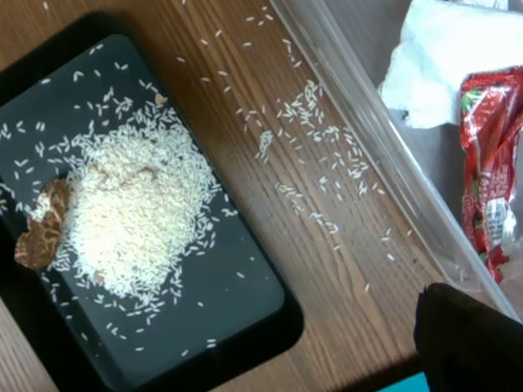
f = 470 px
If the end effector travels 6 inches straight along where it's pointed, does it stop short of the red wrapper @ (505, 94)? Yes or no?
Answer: yes
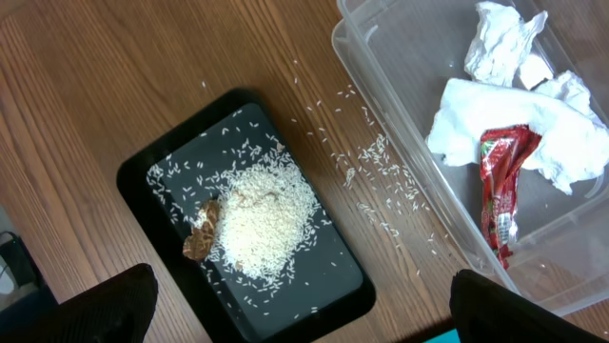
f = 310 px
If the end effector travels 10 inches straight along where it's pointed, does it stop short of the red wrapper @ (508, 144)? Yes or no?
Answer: no
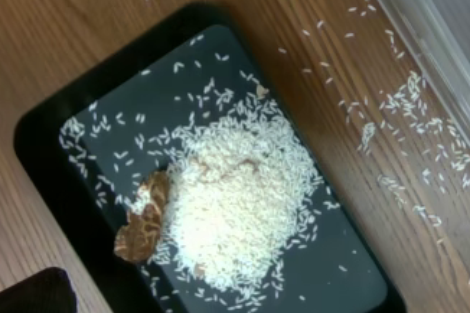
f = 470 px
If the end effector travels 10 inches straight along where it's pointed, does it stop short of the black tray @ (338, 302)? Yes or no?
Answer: no
